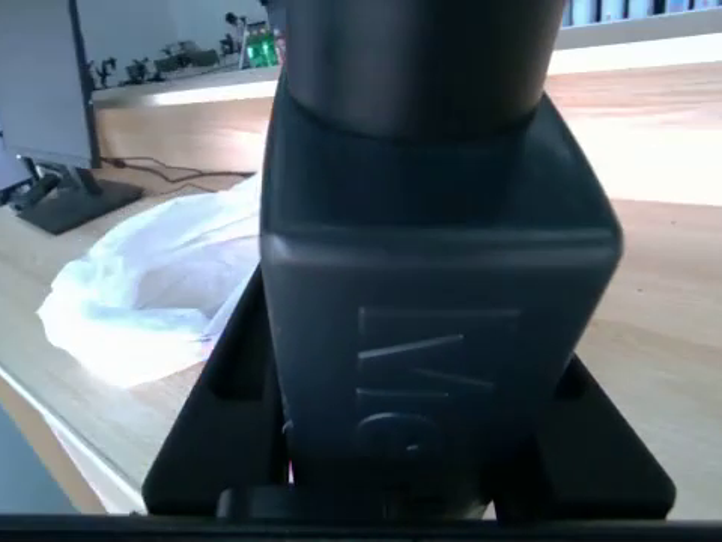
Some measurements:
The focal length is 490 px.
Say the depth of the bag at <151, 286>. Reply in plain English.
Seen from the camera, the bag at <151, 286> lies at a depth of 0.551 meters.
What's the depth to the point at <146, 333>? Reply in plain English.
From the viewpoint of this photo, the point at <146, 333> is 0.389 meters away.
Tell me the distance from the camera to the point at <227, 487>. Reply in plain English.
The point at <227, 487> is at a depth of 0.066 meters.
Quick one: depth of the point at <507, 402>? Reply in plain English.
Along the camera's viewing axis, the point at <507, 402> is 0.066 meters out.
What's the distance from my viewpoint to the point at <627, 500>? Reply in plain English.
From the viewpoint of this photo, the point at <627, 500> is 0.067 meters away.
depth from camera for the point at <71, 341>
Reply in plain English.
The distance from the camera to the point at <71, 341> is 0.395 meters.
